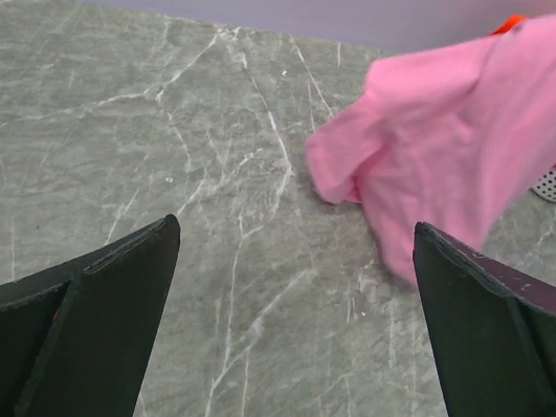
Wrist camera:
The marble is positioned to the gripper's left.
The axial distance from the jaws to the marble is 261 mm.
